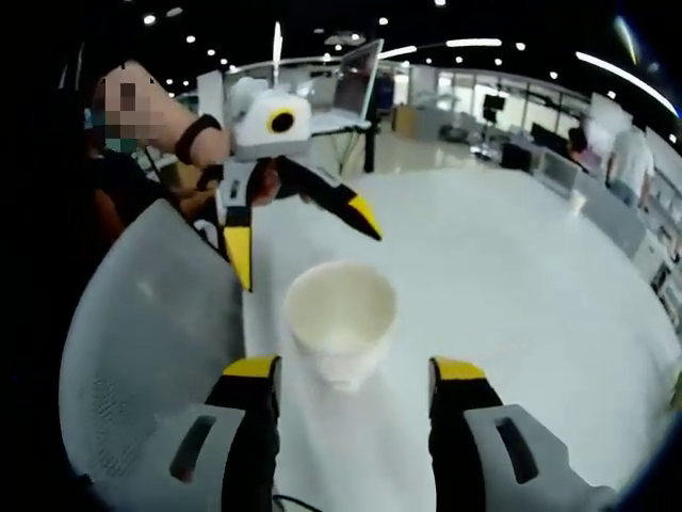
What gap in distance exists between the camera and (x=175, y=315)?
0.180 m

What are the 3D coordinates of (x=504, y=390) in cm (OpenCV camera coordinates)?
(16.6, 14.3, 17.4)

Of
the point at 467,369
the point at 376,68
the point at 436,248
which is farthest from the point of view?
the point at 376,68

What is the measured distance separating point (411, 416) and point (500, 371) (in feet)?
0.379

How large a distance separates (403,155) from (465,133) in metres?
2.016

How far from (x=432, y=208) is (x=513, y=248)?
0.633ft

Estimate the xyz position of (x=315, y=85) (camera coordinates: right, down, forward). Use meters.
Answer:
(-0.869, -4.203, 4.246)

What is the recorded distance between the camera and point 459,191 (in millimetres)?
540

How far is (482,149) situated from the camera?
3.928m

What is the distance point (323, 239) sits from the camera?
1.226ft

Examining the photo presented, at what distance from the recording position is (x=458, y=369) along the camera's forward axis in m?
0.085

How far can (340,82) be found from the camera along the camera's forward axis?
23.66 inches

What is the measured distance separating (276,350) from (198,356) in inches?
3.54

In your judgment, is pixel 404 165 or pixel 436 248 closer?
pixel 436 248

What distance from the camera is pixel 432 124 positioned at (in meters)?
4.130

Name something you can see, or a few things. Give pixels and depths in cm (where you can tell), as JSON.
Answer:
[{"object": "cup", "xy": [341, 320]}, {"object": "table", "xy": [512, 277], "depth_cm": 30.3}]

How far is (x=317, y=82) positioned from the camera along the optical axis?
4200 mm

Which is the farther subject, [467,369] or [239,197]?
[239,197]
